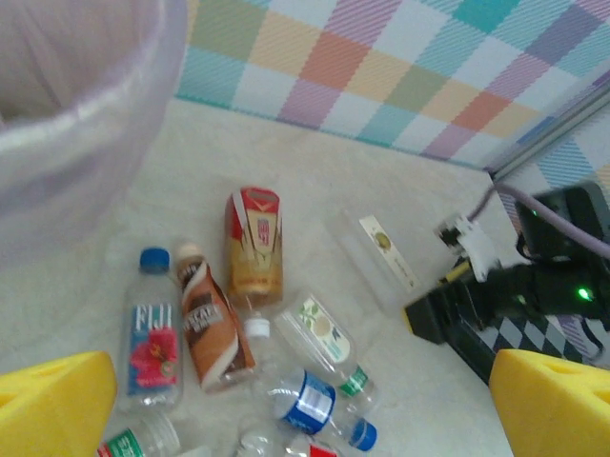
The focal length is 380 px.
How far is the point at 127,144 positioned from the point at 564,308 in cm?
40.0

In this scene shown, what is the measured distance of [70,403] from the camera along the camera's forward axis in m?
0.08

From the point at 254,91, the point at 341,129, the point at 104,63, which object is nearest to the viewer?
the point at 104,63

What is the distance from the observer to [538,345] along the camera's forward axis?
601 mm

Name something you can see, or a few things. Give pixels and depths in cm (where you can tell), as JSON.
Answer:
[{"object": "translucent wall", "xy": [76, 105]}, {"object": "Fiji bottle", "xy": [152, 328], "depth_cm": 34.7}]

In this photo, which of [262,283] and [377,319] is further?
[377,319]

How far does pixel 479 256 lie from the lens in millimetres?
418

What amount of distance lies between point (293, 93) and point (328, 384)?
465 mm

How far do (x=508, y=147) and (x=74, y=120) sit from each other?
37.23 inches

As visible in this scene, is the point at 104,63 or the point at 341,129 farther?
the point at 341,129

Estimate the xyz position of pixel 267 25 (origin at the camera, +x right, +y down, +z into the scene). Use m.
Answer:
(-0.045, -0.290, 0.526)

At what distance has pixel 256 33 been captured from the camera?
53.4 centimetres

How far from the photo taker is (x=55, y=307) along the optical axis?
325 millimetres

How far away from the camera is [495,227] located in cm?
79.5

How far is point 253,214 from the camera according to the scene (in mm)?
450

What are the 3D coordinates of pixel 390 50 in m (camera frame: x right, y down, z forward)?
(0.145, -0.287, 0.596)

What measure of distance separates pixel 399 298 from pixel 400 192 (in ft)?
0.87

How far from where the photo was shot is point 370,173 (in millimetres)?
698
